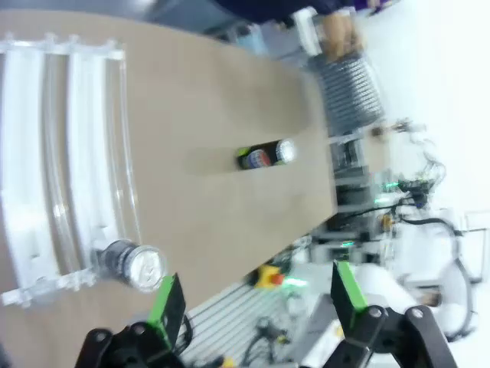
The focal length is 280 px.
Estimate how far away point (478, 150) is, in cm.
321.0
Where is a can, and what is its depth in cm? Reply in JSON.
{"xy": [276, 152], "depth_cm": 59.7}
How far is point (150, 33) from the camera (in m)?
0.47
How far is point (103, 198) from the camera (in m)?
0.40
